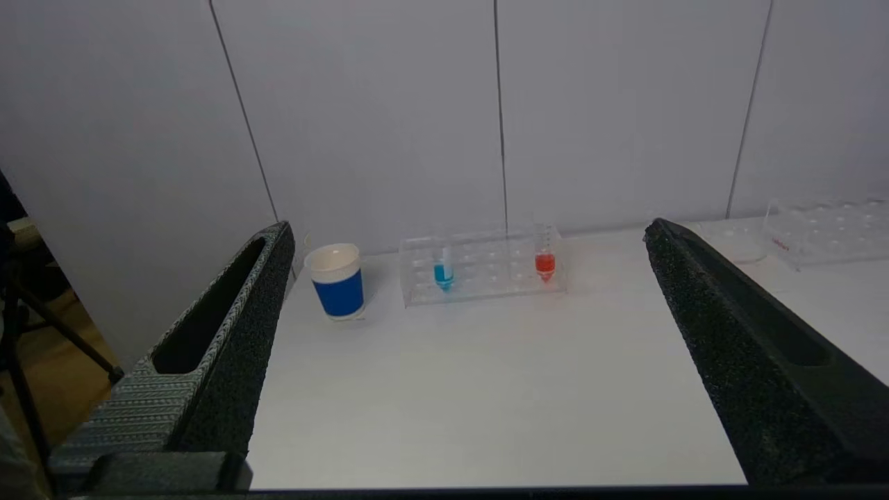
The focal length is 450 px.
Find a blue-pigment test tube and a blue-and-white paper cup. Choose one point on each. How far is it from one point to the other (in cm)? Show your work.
Blue-pigment test tube: pixel (443, 273), depth ≈ 65.2 cm
Blue-and-white paper cup: pixel (336, 282), depth ≈ 60.6 cm
Difference in the image plane ≈ 14.5 cm
Depth difference = 65.2 - 60.6 = 4.6 cm
Straight-line distance = sqrt(difference in the image plane^2 + depth difference^2) = sqrt(14.5^2 + 4.6^2) = 15.2 cm
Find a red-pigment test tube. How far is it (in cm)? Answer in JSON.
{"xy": [544, 256], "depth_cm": 63.6}
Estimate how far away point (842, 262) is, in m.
0.621
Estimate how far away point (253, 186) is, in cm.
76.5
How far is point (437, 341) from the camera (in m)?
0.586
